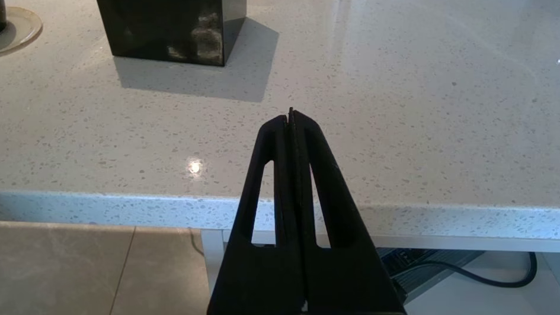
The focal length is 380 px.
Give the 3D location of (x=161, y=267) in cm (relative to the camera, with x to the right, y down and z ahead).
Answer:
(-35.2, 32.6, 113.1)

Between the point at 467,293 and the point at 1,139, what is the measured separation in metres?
1.223

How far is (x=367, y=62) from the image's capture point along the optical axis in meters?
0.400

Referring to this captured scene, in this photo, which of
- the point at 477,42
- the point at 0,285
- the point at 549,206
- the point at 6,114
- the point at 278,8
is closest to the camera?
the point at 549,206

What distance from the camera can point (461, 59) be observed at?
1.358ft

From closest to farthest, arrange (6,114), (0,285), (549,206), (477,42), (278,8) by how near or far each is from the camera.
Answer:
(549,206) → (6,114) → (477,42) → (278,8) → (0,285)

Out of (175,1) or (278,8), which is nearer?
(175,1)

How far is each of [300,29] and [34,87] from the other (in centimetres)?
29.1

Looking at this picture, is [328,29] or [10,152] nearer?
[10,152]

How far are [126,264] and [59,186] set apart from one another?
960 mm

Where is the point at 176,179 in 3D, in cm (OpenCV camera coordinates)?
(-7.5, 1.6, 27.7)

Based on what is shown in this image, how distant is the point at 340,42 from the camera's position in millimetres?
430

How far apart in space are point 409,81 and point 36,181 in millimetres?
337

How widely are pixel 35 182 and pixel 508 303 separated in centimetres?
127.1

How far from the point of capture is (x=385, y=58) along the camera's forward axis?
408 mm

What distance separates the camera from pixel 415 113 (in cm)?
34.1

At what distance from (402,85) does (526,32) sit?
215 millimetres

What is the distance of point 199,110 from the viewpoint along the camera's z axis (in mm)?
333

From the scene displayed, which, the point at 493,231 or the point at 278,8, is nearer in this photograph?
the point at 493,231

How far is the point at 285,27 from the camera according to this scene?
0.453 m

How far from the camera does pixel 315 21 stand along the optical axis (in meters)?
0.466

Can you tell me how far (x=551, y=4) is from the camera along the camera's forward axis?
53.2cm

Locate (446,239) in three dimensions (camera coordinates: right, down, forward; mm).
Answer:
(123, 61, 294)
